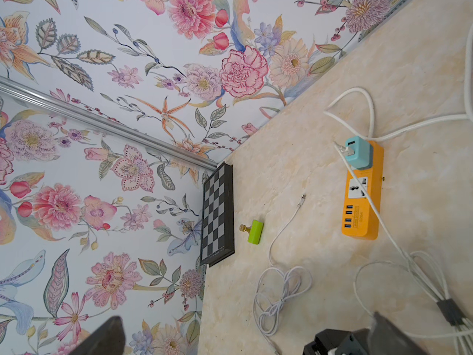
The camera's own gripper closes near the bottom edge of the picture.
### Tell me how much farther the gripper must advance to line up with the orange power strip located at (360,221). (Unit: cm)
28.5 cm

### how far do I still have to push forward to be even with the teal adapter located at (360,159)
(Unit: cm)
31.9 cm

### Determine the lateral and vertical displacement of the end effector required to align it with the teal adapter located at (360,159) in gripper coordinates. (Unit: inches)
Right 7.1 in, down 1.9 in

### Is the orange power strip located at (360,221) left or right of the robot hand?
Right

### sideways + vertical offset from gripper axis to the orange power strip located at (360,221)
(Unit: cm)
Right 18.4 cm, down 13.6 cm

